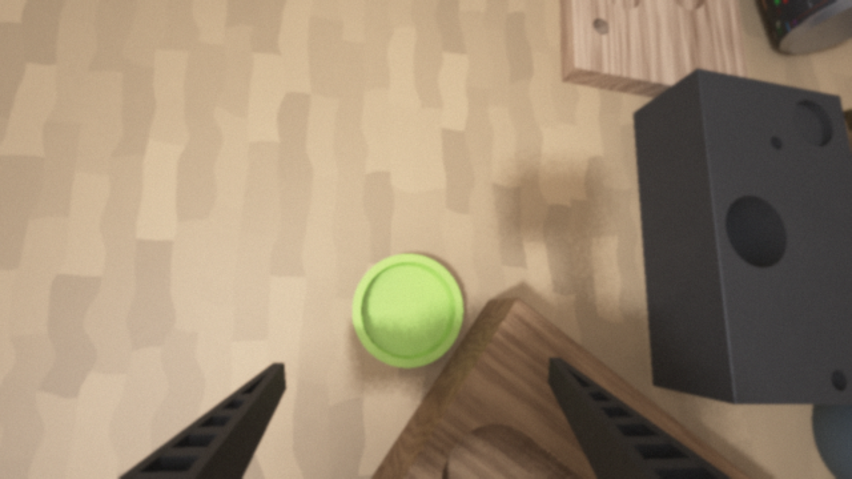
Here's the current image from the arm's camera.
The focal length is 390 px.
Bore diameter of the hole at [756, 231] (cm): 3.4 centimetres
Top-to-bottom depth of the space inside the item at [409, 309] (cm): 0.8 centimetres
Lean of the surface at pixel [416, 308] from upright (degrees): 90°
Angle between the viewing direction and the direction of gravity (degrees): 16°
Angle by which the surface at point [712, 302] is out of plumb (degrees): 0°
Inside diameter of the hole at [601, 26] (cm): 1.1 centimetres
